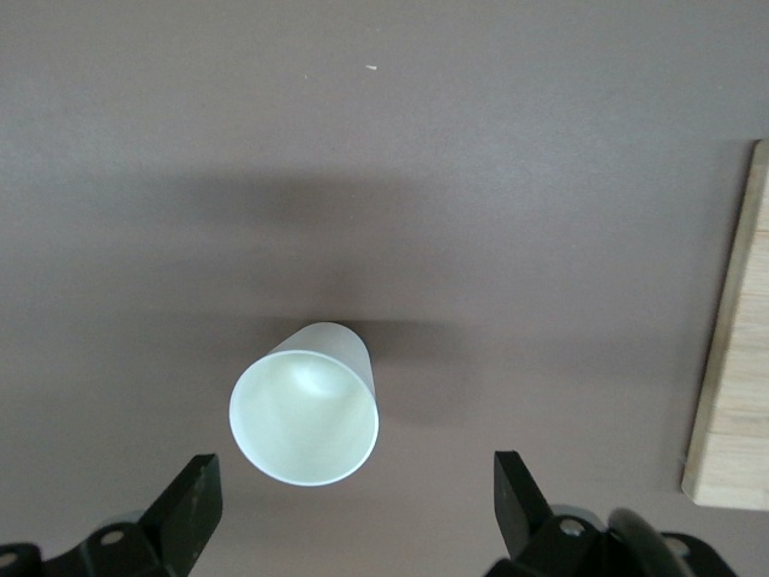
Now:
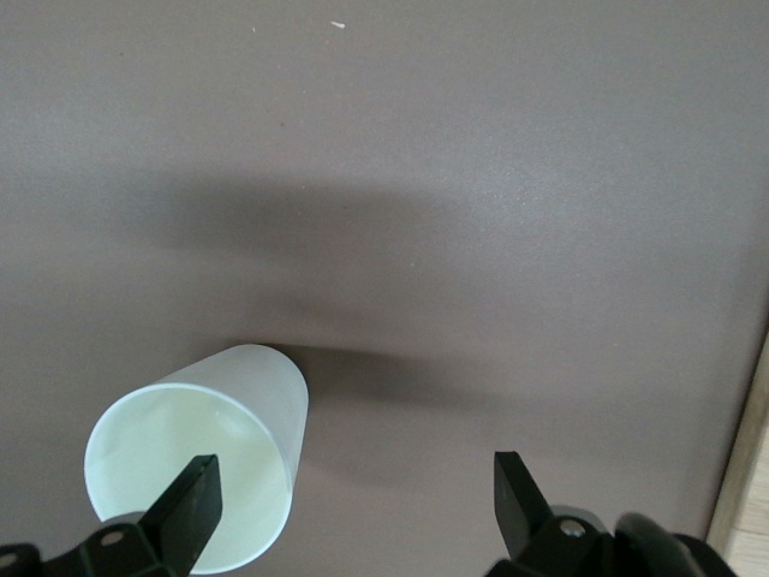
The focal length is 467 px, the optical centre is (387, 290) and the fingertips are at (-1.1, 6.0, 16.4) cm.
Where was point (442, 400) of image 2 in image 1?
[475, 354]
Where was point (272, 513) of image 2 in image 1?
[360, 442]
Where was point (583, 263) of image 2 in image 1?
[577, 237]
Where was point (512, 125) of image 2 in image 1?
[513, 134]
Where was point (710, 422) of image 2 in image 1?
[686, 351]
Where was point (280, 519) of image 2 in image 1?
[370, 443]
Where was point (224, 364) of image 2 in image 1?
[312, 337]
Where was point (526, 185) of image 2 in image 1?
[528, 179]
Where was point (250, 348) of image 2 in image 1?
[323, 324]
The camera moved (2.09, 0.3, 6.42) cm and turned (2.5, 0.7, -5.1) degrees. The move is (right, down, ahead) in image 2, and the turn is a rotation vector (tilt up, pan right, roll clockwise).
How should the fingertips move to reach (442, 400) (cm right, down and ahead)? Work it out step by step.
In image 1: (475, 354)
Lens distortion: small
Corrected for the turn = (475, 354) rotated by (-2.5, -0.7, 5.1) degrees = (463, 382)
Parallax in x = 463 - 442 = 21 px
Pixels from centre = 463 - 387 = 76 px
Depth = (focal length · move right - pixels from centre · move ahead) / parallax = (467 · 2.09 - 76 · 6.42) / 21 = (976.03 - 487.92) / 21 = 488.11 / 21 = 23.2 cm
Right of the camera = (x - centre x) · depth / focal length = (442 - 387) · 23.2 / 467 = 2.7 cm
Down from the camera = (y - centre y) · depth / focal length = (400 - 290) · 23.2 / 467 = 5.5 cm
From the fingertips = (right, down, depth) - fingertips = (2.7, 5.5, 23.2) - (-1.1, 6.0, 16.4) = (3.8, -0.5, 6.8) cm
If I closed now, would that point be between the fingertips? no
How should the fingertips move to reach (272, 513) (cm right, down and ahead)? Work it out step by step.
In image 1: (360, 442)
Lens distortion: small
Corrected for the turn = (360, 442) rotated by (-2.5, -0.7, 5.1) degrees = (339, 462)
Parallax in x = 339 - 272 = 67 px
Pixels from centre = 339 - 387 = -48 px
Depth = (focal length · move right - pixels from centre · move ahead) / parallax = (467 · 2.09 - (-48) · 6.42) / 67 = (976.03 - (-308.16)) / 67 = 1284.19 / 67 = 19.2 cm
Right of the camera = (x - centre x) · depth / focal length = (272 - 387) · 19.2 / 467 = -4.7 cm
Down from the camera = (y - centre y) · depth / focal length = (513 - 290) · 19.2 / 467 = 9.2 cm
From the fingertips = (right, down, depth) - fingertips = (-4.7, 9.2, 19.2) - (-1.1, 6.0, 16.4) = (-3.6, 3.2, 2.8) cm
If I closed now, would that point be between the fingertips? no
